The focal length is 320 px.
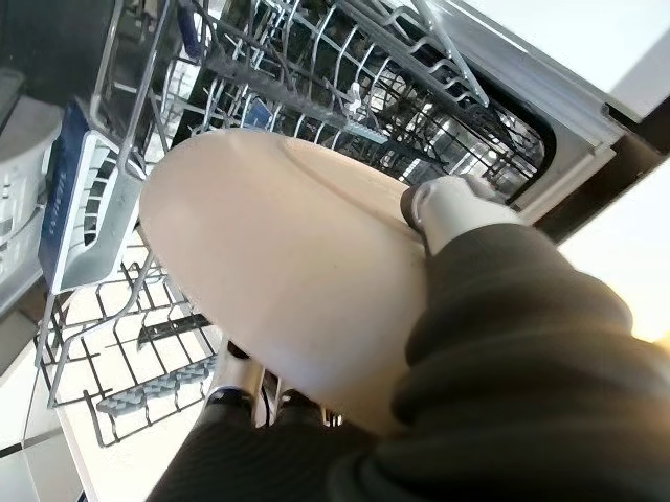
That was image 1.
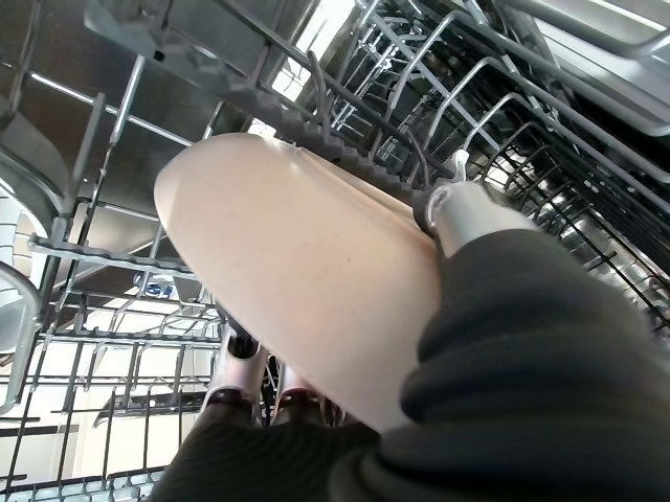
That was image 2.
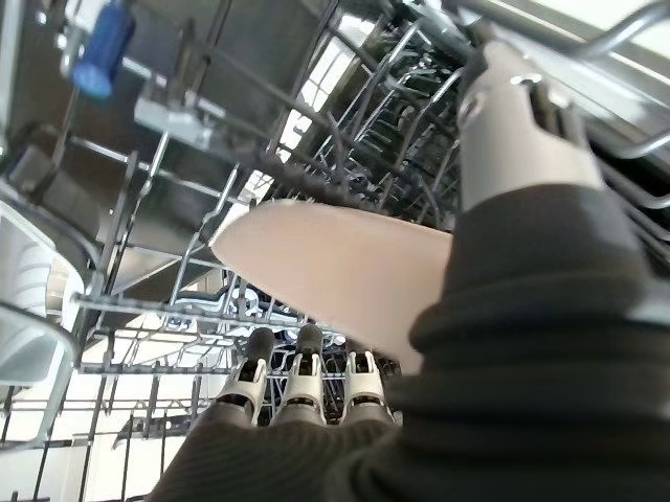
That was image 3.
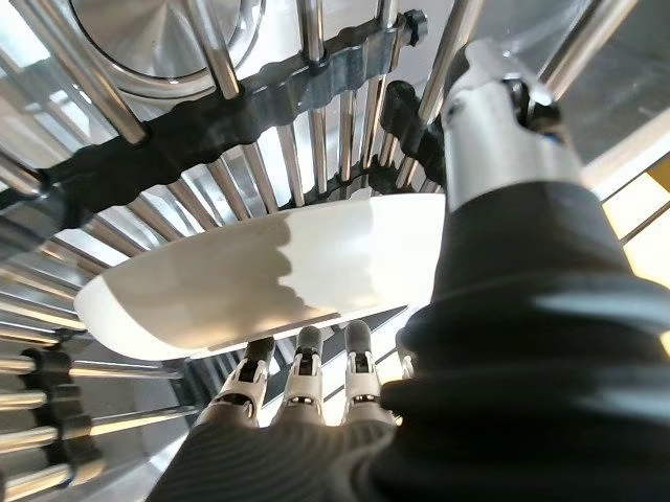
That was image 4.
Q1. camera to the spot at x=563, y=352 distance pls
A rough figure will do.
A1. approximately 4 cm

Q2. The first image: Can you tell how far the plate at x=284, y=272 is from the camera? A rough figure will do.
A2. approximately 8 cm

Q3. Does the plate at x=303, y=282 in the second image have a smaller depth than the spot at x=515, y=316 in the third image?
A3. no

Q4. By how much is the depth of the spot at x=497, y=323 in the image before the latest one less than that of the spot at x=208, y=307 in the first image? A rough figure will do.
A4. 4 cm

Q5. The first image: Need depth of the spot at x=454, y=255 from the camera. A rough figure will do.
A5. approximately 7 cm

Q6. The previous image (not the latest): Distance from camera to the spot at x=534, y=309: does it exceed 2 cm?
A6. yes

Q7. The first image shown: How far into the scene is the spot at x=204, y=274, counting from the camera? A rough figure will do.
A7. approximately 9 cm

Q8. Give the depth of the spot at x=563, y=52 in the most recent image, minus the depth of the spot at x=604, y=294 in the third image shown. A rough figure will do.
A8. 3 cm

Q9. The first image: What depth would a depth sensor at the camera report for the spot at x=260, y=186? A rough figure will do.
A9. approximately 9 cm

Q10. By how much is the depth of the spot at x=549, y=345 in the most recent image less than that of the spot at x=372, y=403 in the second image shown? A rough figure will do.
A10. 3 cm

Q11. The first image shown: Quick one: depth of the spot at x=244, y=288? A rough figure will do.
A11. approximately 9 cm

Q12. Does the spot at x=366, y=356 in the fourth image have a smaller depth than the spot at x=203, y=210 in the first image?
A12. no

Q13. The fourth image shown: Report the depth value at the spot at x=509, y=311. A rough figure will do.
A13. approximately 5 cm

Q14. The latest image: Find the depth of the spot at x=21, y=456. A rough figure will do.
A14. approximately 11 cm

